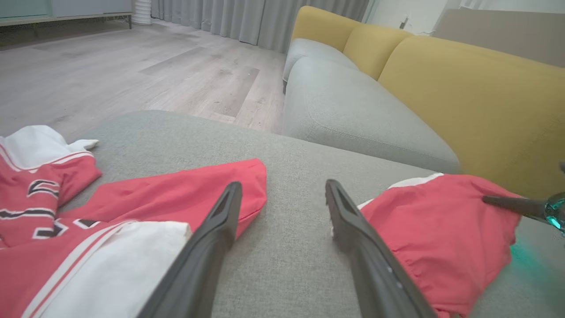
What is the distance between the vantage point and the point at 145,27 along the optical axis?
252.3cm

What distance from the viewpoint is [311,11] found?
7.846 feet

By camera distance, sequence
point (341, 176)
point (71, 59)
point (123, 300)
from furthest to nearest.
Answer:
1. point (71, 59)
2. point (341, 176)
3. point (123, 300)

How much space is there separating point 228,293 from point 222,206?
0.125 metres

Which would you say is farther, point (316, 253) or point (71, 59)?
point (71, 59)

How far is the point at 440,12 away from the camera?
1470 mm

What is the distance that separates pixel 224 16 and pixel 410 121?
337.9cm

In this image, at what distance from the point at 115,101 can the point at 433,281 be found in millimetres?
1372

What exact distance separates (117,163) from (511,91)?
1.012 meters

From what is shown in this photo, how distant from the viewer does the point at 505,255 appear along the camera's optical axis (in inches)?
10.02

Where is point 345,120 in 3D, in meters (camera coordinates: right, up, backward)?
(0.191, 0.145, -0.652)

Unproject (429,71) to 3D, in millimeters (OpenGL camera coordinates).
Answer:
(712, 469, -1016)

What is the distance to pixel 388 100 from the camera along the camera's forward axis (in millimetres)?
967

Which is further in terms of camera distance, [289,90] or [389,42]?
[389,42]

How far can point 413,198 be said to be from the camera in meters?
0.300

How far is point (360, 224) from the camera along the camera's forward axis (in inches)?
3.00

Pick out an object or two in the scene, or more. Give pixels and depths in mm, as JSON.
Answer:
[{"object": "sofa", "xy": [464, 88], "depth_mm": 799}, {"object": "pale wood floor", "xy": [132, 75], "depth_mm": 1340}]

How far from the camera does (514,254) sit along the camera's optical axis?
0.288m
